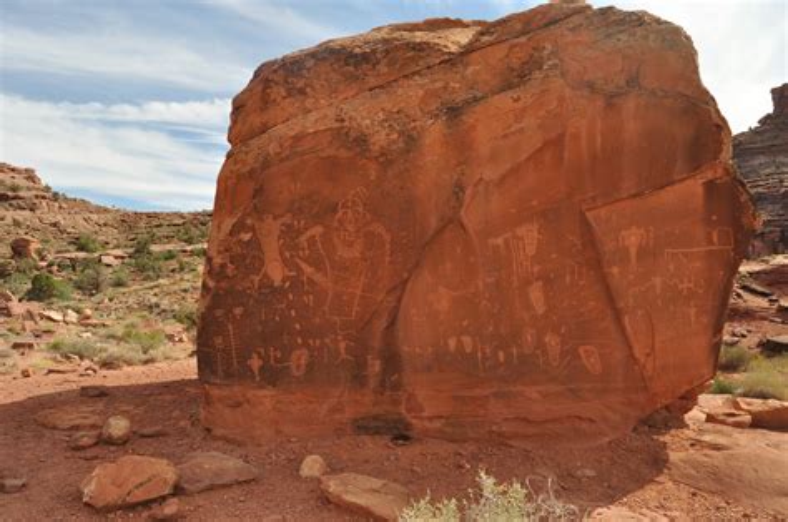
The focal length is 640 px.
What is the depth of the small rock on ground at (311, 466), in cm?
526.2
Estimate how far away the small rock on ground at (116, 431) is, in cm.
600.0
